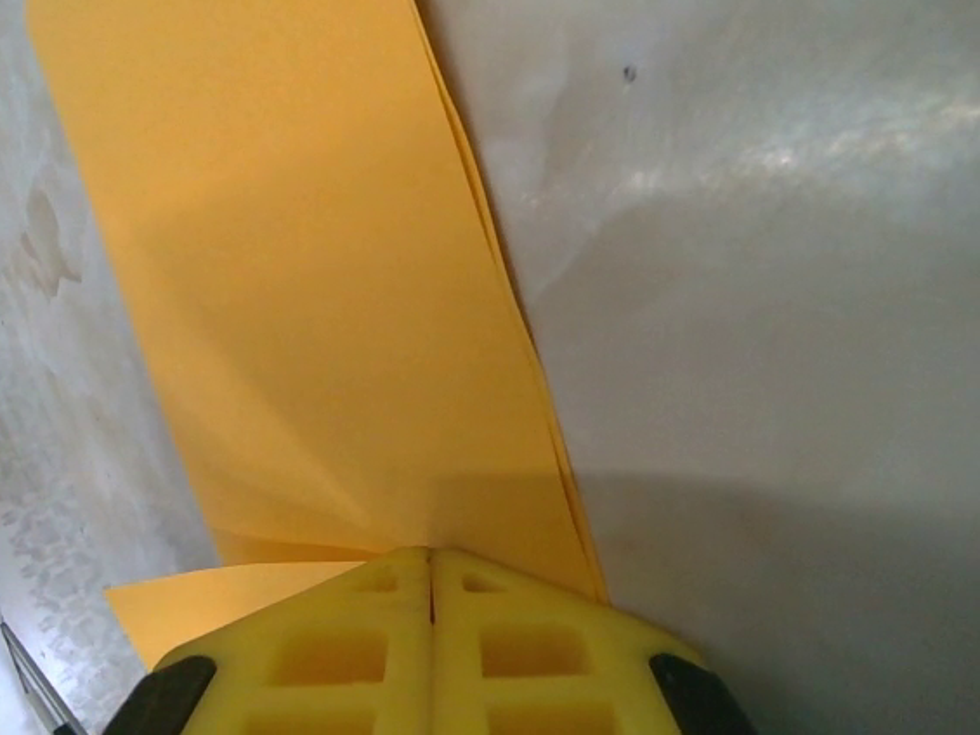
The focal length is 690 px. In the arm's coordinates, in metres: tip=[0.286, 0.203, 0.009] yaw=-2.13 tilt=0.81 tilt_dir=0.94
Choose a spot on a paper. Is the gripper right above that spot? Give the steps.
Paper: pixel (304, 250)
Going straight down, the gripper lands at: (437, 578)
Error right in the image ≈ -0.024 m
Error up in the image ≈ 0.043 m
Image right, in the arm's axes = (cos(yaw), sin(yaw)) = (cos(-2.13), sin(-2.13)) = (-0.531, -0.848)
Image up, in the arm's axes = (-sin(yaw), cos(yaw)) = (0.848, -0.531)
Move = error right × image right + error up × image up = -0.024 × (-0.531, -0.848) + 0.043 × (0.848, -0.531) = (0.049, -0.002) m
New position = tip + move = (0.286, 0.203) + (0.049, -0.002) = (0.335, 0.201) m
Length of the move = √(0.049² + (-0.002)²) = 0.049 m
Lined up (within 0.02 m)? 0.049 ≥ 0.02, so no
